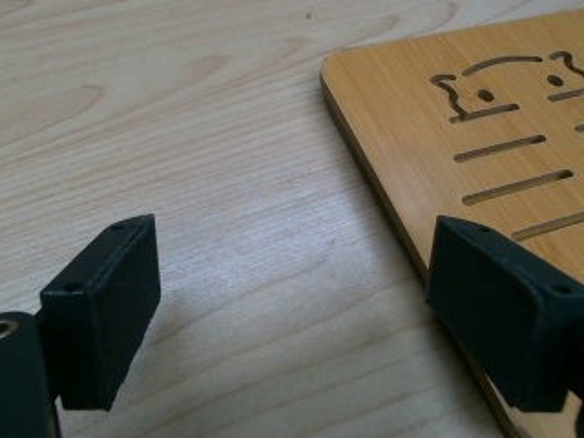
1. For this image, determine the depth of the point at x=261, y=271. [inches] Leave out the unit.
4.6
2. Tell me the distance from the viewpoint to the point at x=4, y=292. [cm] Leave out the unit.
10.3
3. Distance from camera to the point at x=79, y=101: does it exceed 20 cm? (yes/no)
No.
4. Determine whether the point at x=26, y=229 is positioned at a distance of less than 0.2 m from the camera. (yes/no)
Yes.
